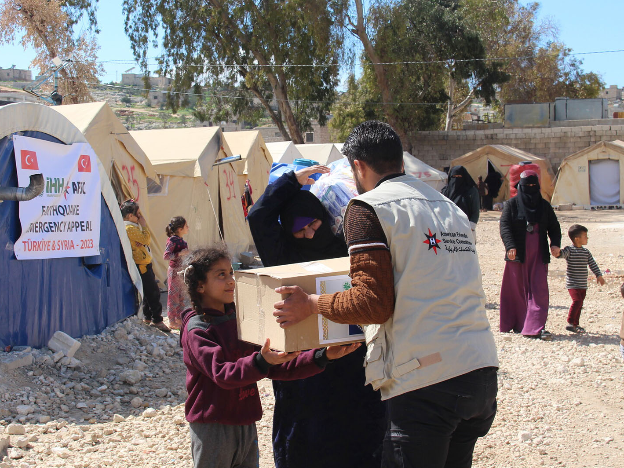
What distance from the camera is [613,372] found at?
527 centimetres

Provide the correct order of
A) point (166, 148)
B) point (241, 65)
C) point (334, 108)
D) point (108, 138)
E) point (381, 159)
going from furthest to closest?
point (334, 108)
point (241, 65)
point (166, 148)
point (108, 138)
point (381, 159)

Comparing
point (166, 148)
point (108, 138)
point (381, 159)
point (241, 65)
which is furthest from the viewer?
point (241, 65)

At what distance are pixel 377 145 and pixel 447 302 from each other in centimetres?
59

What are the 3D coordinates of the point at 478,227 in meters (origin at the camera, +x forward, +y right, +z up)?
(18.43, 4.94, 0.20)

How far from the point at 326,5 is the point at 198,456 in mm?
24075

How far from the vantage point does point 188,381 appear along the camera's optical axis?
94.4 inches

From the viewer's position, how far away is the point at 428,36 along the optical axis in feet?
86.7

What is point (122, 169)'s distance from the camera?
8430 millimetres

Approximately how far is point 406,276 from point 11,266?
4.36 metres

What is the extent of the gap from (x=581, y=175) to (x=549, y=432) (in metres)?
20.9

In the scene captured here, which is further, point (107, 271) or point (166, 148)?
point (166, 148)

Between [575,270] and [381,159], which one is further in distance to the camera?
[575,270]

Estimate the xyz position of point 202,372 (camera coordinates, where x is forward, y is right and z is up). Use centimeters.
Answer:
(226, -40, -51)

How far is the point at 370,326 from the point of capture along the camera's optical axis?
211cm

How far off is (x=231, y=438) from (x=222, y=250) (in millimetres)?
730

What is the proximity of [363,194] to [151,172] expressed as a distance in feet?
24.9

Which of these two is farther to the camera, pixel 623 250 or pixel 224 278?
pixel 623 250

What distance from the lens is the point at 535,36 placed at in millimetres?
40038

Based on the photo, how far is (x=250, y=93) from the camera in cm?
2889

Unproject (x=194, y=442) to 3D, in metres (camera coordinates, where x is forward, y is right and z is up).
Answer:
(2.39, -0.46, -0.81)

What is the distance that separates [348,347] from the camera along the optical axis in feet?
7.26

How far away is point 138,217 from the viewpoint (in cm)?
739
